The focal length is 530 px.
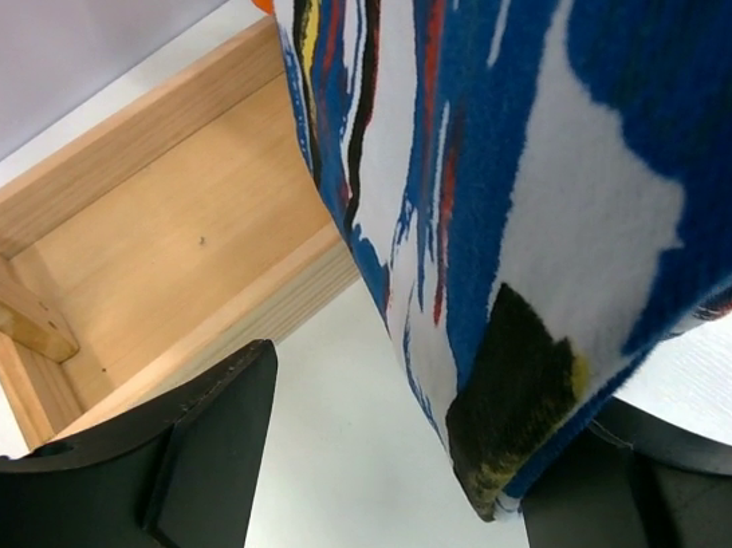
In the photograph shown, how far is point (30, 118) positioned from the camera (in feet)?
1.745

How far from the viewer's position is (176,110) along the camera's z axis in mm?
447

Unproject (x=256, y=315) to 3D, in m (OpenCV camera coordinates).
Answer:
(-0.067, 0.025, 0.322)

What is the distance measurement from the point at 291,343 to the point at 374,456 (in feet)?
0.311

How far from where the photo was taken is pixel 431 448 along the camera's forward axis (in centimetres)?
30.2

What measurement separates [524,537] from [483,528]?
22 mm

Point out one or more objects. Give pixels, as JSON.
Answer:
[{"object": "trousers", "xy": [549, 164]}]

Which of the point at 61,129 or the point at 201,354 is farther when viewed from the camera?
the point at 61,129

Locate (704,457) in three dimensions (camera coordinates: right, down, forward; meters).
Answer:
(0.042, 0.023, 0.063)

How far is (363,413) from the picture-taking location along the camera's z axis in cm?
32.0

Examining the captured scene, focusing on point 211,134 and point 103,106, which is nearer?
point 211,134

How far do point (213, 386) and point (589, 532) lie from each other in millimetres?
73

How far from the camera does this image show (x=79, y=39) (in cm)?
52.8

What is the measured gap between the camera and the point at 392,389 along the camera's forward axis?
324 mm

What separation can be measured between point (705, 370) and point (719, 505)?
0.297 meters

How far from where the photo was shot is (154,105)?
0.432 meters

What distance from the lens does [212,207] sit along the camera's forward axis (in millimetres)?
422
